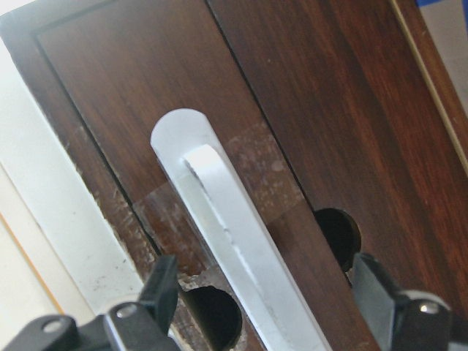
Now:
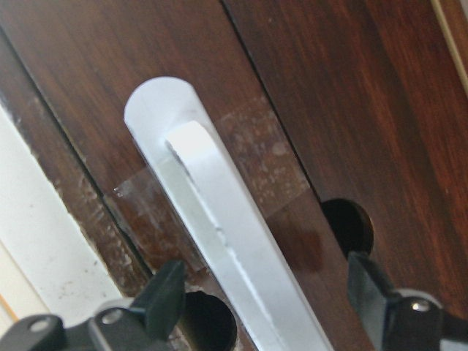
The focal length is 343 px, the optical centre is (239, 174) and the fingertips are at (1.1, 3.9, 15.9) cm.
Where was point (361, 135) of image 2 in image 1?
[348, 154]
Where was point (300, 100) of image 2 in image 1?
[295, 125]
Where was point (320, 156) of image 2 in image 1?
[313, 171]
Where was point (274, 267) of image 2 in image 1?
[271, 262]
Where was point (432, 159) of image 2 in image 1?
[412, 174]
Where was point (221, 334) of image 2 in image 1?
[228, 324]
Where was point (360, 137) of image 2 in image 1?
[347, 156]
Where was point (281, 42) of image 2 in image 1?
[278, 78]
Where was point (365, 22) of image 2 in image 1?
[349, 59]
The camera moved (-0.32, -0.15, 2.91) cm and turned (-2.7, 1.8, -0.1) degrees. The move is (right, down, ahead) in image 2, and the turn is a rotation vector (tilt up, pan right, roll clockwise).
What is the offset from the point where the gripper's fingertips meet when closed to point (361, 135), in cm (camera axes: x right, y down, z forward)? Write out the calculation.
Same point in image 1: (348, 154)
Lens distortion: small
With the camera's turn undone = (348, 154) rotated by (2.7, -1.8, 0.1) degrees = (337, 138)
Disparity in x = 337 − 361 = -24 px
Pixels from centre = 337 − 239 = 98 px
Depth = (focal length × move right − pixels from centre × move ahead) ÷ disparity = (343 × (-0.32) − 98 × 2.91) ÷ (-24) = (-109.76 − 285.18) ÷ (-24) = -394.94 ÷ (-24) = 16.5 cm
Right of the camera = (x − centre x) × depth ÷ focal length = (361 − 239) × 16.5 ÷ 343 = 5.9 cm
Down from the camera = (y − centre y) × depth ÷ focal length = (135 − 174) × 16.5 ÷ 343 = -1.9 cm
From the fingertips = (right, down, depth) − fingertips = (5.9, -1.9, 16.5) − (1.1, 3.9, 15.9) = (4.8, -5.8, 0.6) cm
Is that point where the fingertips would close? no
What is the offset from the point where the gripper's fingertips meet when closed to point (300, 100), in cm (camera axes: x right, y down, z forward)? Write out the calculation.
Same point in image 1: (295, 125)
Lens distortion: small
With the camera's turn undone = (295, 125) rotated by (2.7, -1.8, 0.1) degrees = (284, 109)
Disparity in x = 284 − 300 = -16 px
Pixels from centre = 284 − 239 = 45 px
Depth = (focal length × move right − pixels from centre × move ahead) ÷ disparity = (343 × (-0.32) − 45 × 2.91) ÷ (-16) = (-109.76 − 130.95) ÷ (-16) = -240.71 ÷ (-16) = 15.0 cm
Right of the camera = (x − centre x) × depth ÷ focal length = (300 − 239) × 15.0 ÷ 343 = 2.7 cm
Down from the camera = (y − centre y) × depth ÷ focal length = (100 − 174) × 15.0 ÷ 343 = -3.2 cm
From the fingertips = (right, down, depth) − fingertips = (2.7, -3.2, 15.0) − (1.1, 3.9, 15.9) = (1.6, -7.1, -0.9) cm
Is that point where the fingertips would close? no
